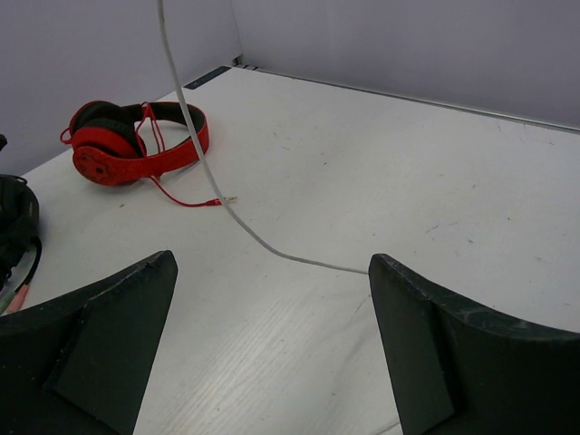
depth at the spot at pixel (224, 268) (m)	0.358
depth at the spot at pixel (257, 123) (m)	0.555
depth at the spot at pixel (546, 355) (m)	0.048
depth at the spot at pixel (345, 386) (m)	0.261
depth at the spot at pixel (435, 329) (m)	0.084
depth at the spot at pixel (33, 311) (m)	0.085
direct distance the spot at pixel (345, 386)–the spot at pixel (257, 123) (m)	0.411
